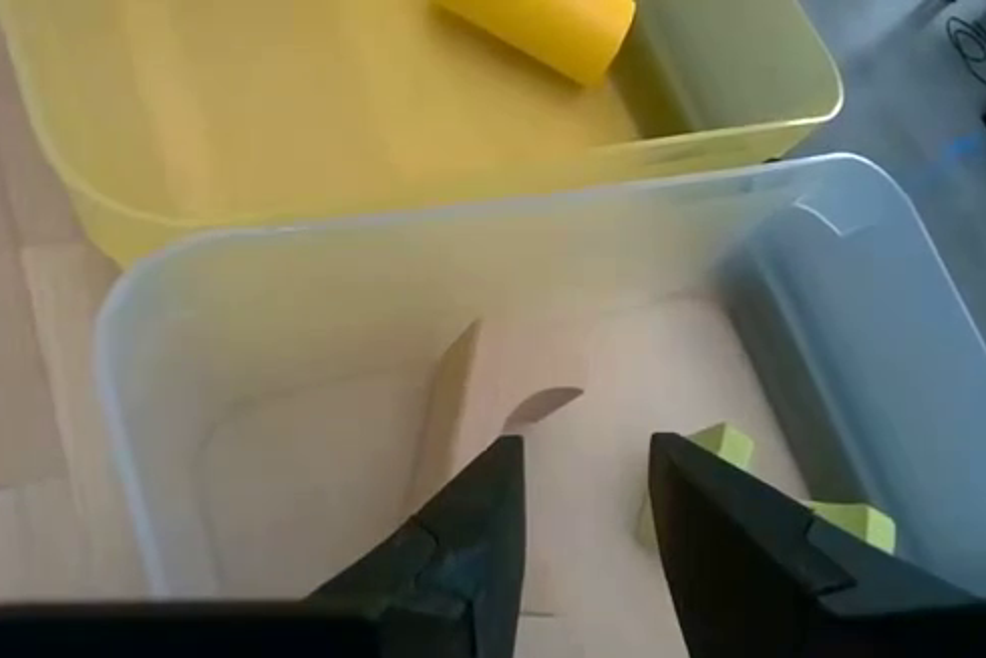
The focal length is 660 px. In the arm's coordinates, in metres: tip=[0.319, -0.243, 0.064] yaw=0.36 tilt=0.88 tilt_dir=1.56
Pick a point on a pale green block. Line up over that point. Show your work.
Pale green block: at (731, 439)
Going straight down, the gripper lands at: (459, 539)
Error right in the image: about 0.063 m
Error up in the image: about 0.025 m
Image right, in the arm's axes = (cos(yaw), sin(yaw)) = (cos(0.36), sin(0.36)) = (0.936, 0.352)
Image up, in the arm's axes = (-sin(yaw), cos(yaw)) = (-0.352, 0.936)
Move = error right * image right + error up * image up = 0.063 * (0.936, 0.352) + 0.025 * (-0.352, 0.936) = (0.050, 0.046) m
Target = tip + move = (0.319, -0.243) + (0.050, 0.046) = (0.369, -0.197) m
Distance to move = sqrt(0.050^2 + 0.046^2) = 0.068 m
Already lined up (within 0.02 m)? 0.068 >= 0.02, so no
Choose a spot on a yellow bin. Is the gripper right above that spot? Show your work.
Yellow bin: at (252, 111)
Going straight down, the gripper lands at: (459, 539)
Error right in the image: about -0.067 m
Error up in the image: about 0.110 m
Image right, in the arm's axes = (cos(yaw), sin(yaw)) = (cos(0.36), sin(0.36)) = (0.936, 0.352)
Image up, in the arm's axes = (-sin(yaw), cos(yaw)) = (-0.352, 0.936)
Move = error right * image right + error up * image up = -0.067 * (0.936, 0.352) + 0.110 * (-0.352, 0.936) = (-0.101, 0.079) m
Target = tip + move = (0.319, -0.243) + (-0.101, 0.079) = (0.218, -0.164) m
Distance to move = sqrt((-0.101)^2 + 0.079^2) = 0.128 m
Lined up (within 0.02 m)? 0.128 >= 0.02, so no
